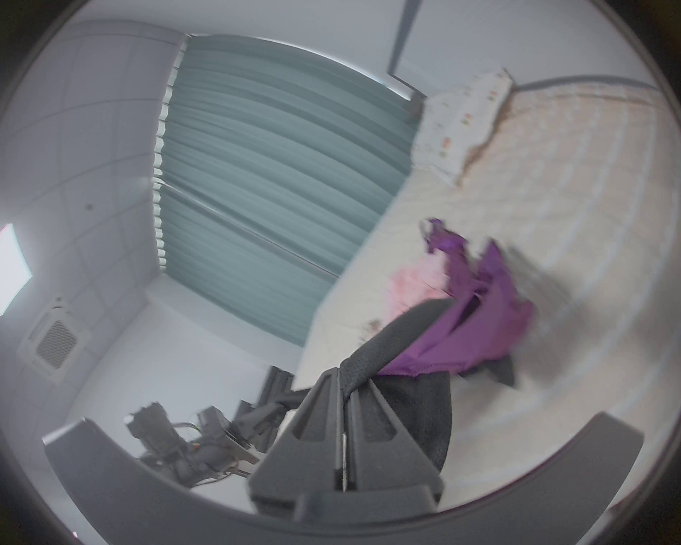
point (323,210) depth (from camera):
164.2 cm
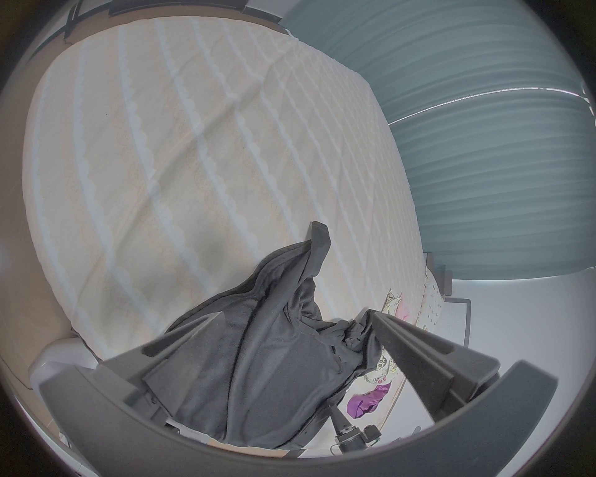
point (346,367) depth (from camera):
33.1 cm
